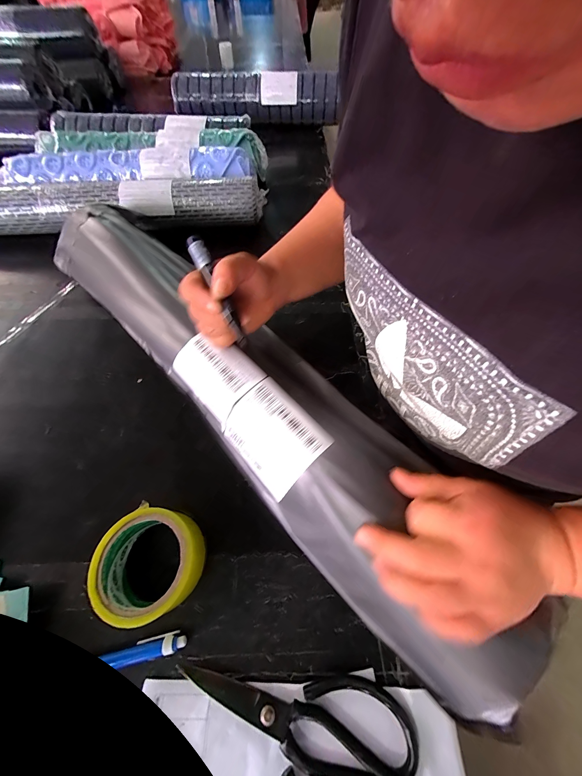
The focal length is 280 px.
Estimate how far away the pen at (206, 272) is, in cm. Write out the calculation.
Opposite edges: (190, 236), (244, 343)
Physical size parallel to the image plane ≈ 11.6 cm
Size in pixels = √((244 - 190)² + (343 - 236)²) = 120 px
Distance = focal length × physical size / size in pixels = 280 × 11.6 / 120 = 27.1 cm
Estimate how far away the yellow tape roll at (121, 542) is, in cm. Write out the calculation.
Opposite edges: (142, 502), (142, 627)
Physical size parallel to the image plane ≈ 12.9 cm
Size in pixels = 627 - 502 = 125 px
Distance = focal length × physical size / size in pixels = 280 × 12.9 / 125 = 28.9 cm
